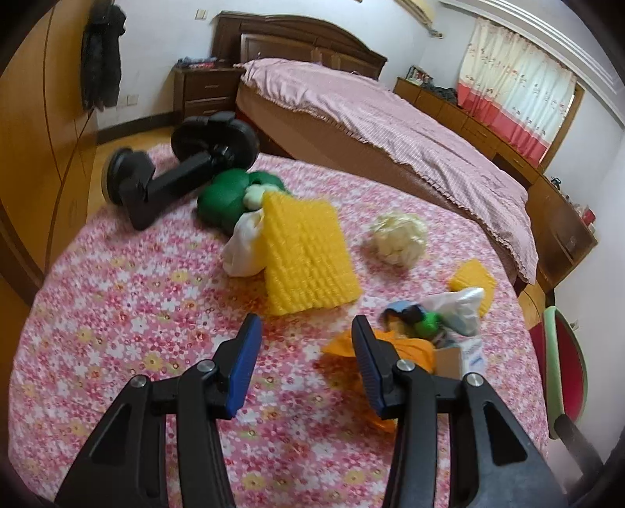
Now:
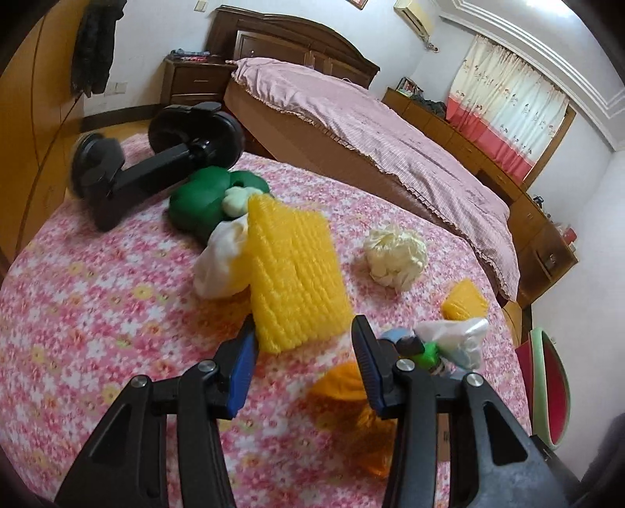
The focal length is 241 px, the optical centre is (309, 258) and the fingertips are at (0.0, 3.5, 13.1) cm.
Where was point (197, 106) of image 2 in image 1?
[213, 118]
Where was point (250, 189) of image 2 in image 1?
[266, 186]
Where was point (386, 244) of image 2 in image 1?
[389, 227]
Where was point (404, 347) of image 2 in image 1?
[407, 316]
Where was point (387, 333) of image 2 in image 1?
[393, 303]
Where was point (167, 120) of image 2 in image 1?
[187, 132]
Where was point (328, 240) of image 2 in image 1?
[336, 226]
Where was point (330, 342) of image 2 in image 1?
[340, 311]
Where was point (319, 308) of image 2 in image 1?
[325, 281]
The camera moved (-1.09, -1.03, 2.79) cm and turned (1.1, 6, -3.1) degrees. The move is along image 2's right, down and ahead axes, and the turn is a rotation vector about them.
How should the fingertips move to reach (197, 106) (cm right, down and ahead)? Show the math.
In image 1: (213, 118)
Lens distortion: too large to triangulate
Estimated depth ≈ 17.6 cm
Right of the camera ≈ -10.6 cm
Down from the camera ≈ -14.3 cm
Offset = (right, down, depth) − fingertips = (-10.6, -14.3, 17.6) − (0.0, 3.5, 13.1) = (-10.6, -17.8, 4.5) cm
Would closing now pinch that exact spot? no
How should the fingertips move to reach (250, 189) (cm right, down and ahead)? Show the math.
In image 1: (266, 186)
Lens distortion: small
Without the rotation = (266, 186) rotated by (-1.1, -6, 3.1) degrees = (244, 186)
Parallax in x = 244 − 250 = -6 px, too small to triangulate
Estimated depth ≈ 17.0 cm
Right of the camera ≈ -4.4 cm
Down from the camera ≈ -5.1 cm
Offset = (right, down, depth) − fingertips = (-4.4, -5.1, 17.0) − (0.0, 3.5, 13.1) = (-4.4, -8.6, 3.9) cm
Would closing now pinch that exact spot? no
